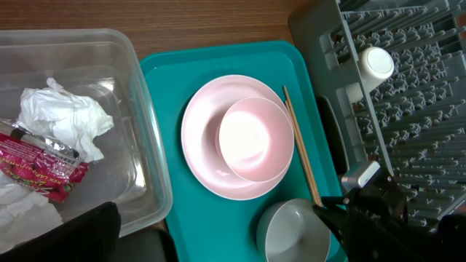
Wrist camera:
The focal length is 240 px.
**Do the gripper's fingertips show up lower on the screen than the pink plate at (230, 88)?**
Yes.

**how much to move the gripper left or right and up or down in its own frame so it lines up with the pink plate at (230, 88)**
Left: 0.5 cm and down: 2.8 cm.

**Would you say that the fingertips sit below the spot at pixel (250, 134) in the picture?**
Yes.

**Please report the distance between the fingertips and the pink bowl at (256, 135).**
28.6 cm.

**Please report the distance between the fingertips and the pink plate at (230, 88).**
28.6 cm.

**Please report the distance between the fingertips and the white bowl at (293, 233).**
33.9 cm.

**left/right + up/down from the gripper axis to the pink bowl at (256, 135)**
Right: 3.7 cm and down: 10.0 cm.

